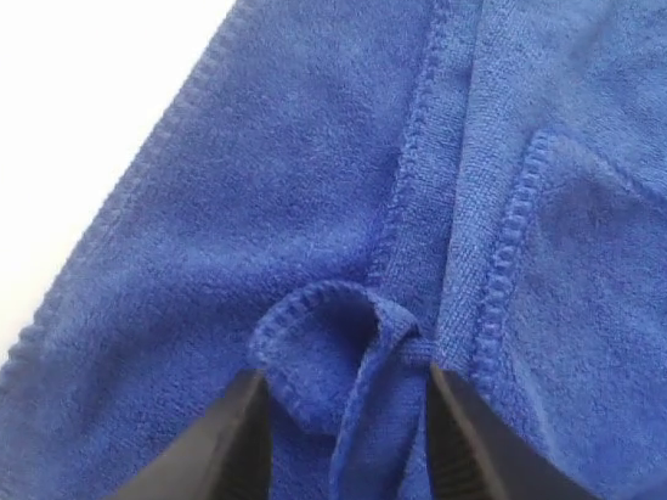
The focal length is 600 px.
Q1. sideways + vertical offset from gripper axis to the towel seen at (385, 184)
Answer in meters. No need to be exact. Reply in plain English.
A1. In gripper coordinates, pointing the fingers straight at the towel seen at (385, 184) calls for a shift of 0.01 meters to the right and 0.03 meters up.

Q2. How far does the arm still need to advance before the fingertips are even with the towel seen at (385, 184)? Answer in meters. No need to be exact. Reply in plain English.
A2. The approach depth from the fingertips to the towel seen at (385, 184) is about 0.07 meters.

